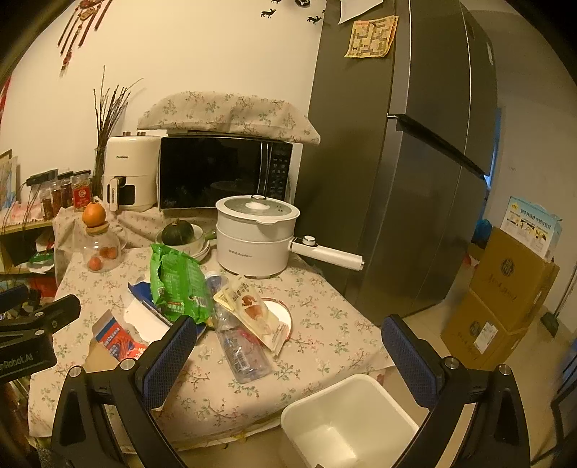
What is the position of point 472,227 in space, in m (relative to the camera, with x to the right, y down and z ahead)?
(0.974, -0.138, 0.883)

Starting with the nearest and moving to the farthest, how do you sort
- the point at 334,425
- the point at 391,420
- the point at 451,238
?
the point at 391,420 < the point at 334,425 < the point at 451,238

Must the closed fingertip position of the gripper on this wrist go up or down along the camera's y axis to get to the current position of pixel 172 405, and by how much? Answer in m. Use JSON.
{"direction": "down", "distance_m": 0.194}

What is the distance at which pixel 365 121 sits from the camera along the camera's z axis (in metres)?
0.598

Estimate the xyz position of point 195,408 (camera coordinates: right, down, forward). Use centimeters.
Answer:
(-14.0, 23.2, 25.0)

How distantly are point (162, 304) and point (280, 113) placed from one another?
2.109ft

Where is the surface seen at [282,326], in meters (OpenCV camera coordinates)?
(-0.013, 0.143, 0.419)

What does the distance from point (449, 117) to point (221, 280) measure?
2.821 ft

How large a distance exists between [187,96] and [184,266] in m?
0.508

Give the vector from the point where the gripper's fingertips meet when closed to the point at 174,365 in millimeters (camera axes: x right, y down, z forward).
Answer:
(-52, 13, -50)

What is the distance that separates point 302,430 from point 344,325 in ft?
1.016

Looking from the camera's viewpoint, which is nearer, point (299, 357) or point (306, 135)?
point (299, 357)

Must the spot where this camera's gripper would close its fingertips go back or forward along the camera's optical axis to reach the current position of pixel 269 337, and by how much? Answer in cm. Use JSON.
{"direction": "forward", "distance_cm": 23.5}

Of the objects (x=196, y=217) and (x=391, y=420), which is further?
(x=196, y=217)

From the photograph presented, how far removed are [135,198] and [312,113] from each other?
33.56 inches

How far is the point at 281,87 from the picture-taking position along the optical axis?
0.843 meters

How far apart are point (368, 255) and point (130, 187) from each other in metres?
0.845

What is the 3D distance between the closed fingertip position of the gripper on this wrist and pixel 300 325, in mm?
355

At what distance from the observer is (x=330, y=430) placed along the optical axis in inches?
18.51

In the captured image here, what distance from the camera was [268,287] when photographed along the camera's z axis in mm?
574

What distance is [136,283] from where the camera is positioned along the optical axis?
474 millimetres

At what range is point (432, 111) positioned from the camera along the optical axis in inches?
18.54

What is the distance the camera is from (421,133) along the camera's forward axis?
50.9 cm

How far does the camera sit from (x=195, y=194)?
2.161 ft

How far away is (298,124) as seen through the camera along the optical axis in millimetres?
644

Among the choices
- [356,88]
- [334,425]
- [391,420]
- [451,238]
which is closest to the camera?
[391,420]

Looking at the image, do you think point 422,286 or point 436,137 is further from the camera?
point 422,286
